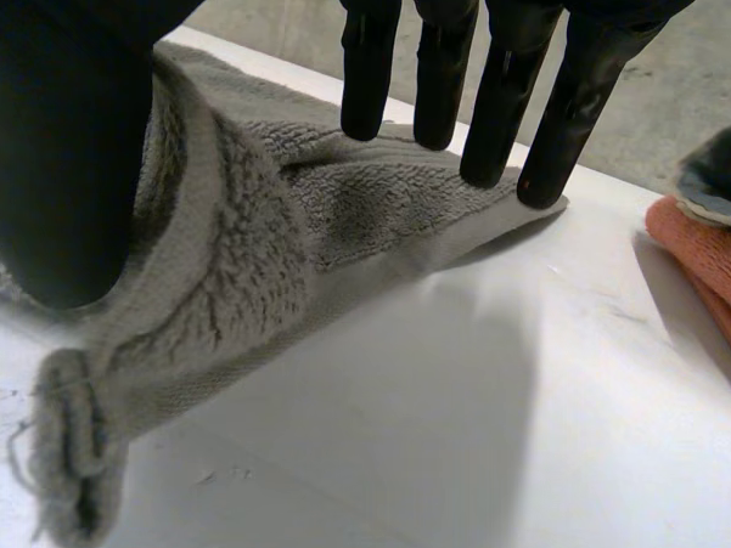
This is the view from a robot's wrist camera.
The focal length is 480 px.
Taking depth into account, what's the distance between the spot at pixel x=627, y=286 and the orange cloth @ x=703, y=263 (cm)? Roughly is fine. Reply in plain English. Somewhere around 4 centimetres.
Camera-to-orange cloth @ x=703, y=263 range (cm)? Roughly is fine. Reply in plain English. Depth: 23 centimetres.
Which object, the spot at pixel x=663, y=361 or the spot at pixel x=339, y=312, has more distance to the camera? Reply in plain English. Probably the spot at pixel x=663, y=361.
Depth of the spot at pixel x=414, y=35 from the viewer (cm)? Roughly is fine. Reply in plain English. The depth is 57 centimetres.
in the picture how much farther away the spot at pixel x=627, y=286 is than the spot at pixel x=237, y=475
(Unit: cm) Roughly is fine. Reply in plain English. 15 centimetres more distance.
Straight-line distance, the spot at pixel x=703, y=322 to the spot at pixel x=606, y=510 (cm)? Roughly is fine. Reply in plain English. ~16 centimetres
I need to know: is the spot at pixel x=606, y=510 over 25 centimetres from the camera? No.
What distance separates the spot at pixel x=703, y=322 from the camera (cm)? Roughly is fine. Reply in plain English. Close to 24 centimetres.
